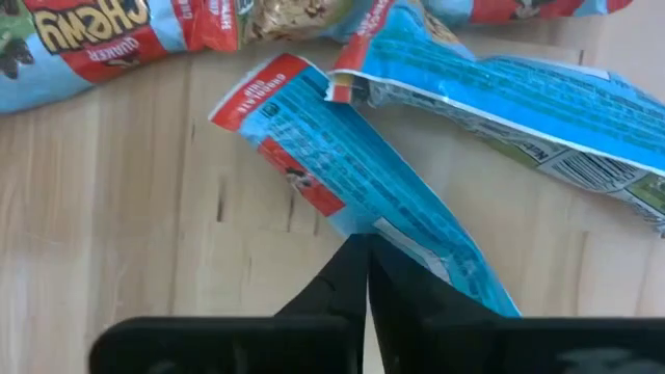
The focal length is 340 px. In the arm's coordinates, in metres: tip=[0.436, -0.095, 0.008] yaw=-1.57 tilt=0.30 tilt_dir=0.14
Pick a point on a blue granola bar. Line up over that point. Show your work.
Blue granola bar: pixel (353, 187)
Spot straight below the gripper: (364, 237)
Offset right in the picture ≈ -0.005 m
Offset up in the picture ≈ 0.020 m
Picture right, in the arm's axes = (cos(yaw), sin(yaw)) = (cos(-1.57), sin(-1.57)) = (0.001, -1.000)
Picture up, in the arm's axes = (-sin(yaw), cos(yaw)) = (1.000, 0.001)
Move = offset right × picture right + offset up × picture up = -0.005 × (0.001, -1.000) + 0.020 × (1.000, 0.001) = (0.020, 0.005) m
New position = tip + move = (0.436, -0.095) + (0.020, 0.005) = (0.456, -0.090) m
Length of the move = √(0.020² + 0.005²) = 0.021 m
Lined up already (within 0.02 m)? 0.021 ≥ 0.02, so no
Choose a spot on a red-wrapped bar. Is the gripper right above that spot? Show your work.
Red-wrapped bar: pixel (134, 32)
Spot straight below the gripper: (364, 237)
Offset right in the picture ≈ -0.074 m
Offset up in the picture ≈ 0.068 m
Picture right, in the arm's axes = (cos(yaw), sin(yaw)) = (cos(-1.57), sin(-1.57)) = (0.001, -1.000)
Picture up, in the arm's axes = (-sin(yaw), cos(yaw)) = (1.000, 0.001)
Move = offset right × picture right + offset up × picture up = -0.074 × (0.001, -1.000) + 0.068 × (1.000, 0.001) = (0.068, 0.074) m
New position = tip + move = (0.436, -0.095) + (0.068, 0.074) = (0.504, -0.021) m
Length of the move = √(0.068² + 0.074²) = 0.100 m
Lined up (within 0.02 m)? 0.100 ≥ 0.02, so no
